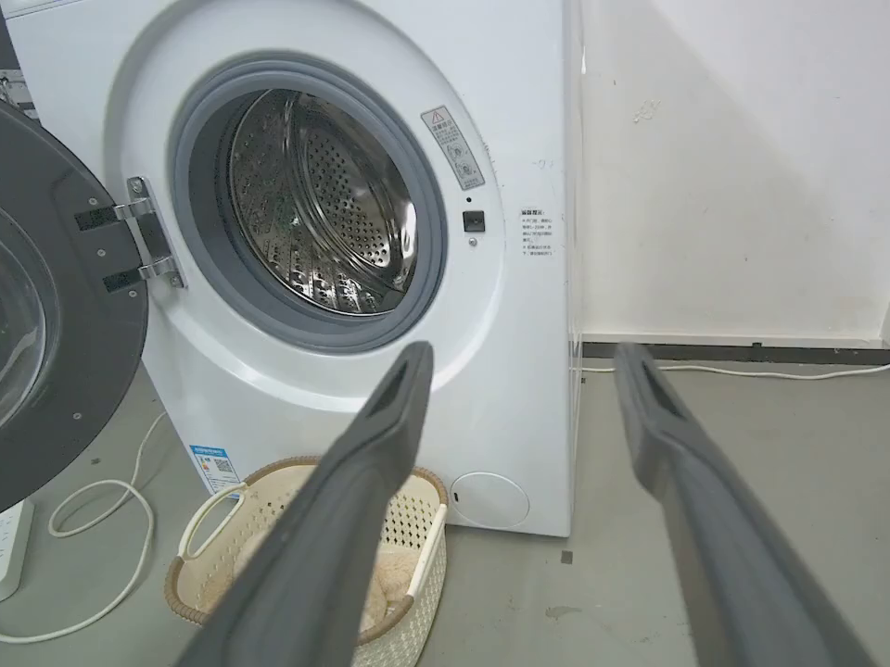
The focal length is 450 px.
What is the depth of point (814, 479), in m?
0.735
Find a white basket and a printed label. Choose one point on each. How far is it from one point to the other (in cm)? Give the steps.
White basket: pixel (198, 582), depth ~ 52.3 cm
Printed label: pixel (437, 119), depth ~ 43.2 cm
Offset in the image plane ~ 58.4 cm
Depth offset = 52.3 - 43.2 = 9.1 cm
Straight-line distance = sqrt(offset in the image plane**2 + depth offset**2) = sqrt(58.4**2 + 9.1**2) = 59.1 cm
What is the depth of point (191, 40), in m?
0.444
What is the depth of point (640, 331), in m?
1.047
